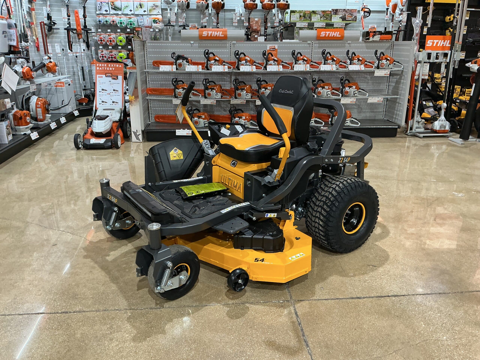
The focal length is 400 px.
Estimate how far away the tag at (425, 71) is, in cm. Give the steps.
Edges: (426, 62), (424, 78)
Physical span ≈ 24.1 cm
Apparent span = √((426 - 424)² + (78 - 62)²) = 16 px
Distance = focal length · physical span / apparent span = 400 · 24.1 / 16 = 602.5 cm
